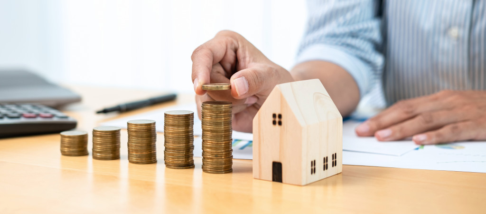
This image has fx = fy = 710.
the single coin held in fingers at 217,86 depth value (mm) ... 561
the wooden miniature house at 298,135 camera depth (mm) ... 527
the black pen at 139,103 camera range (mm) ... 865
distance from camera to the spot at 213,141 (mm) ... 556
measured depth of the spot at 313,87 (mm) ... 563
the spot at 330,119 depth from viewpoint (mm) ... 551
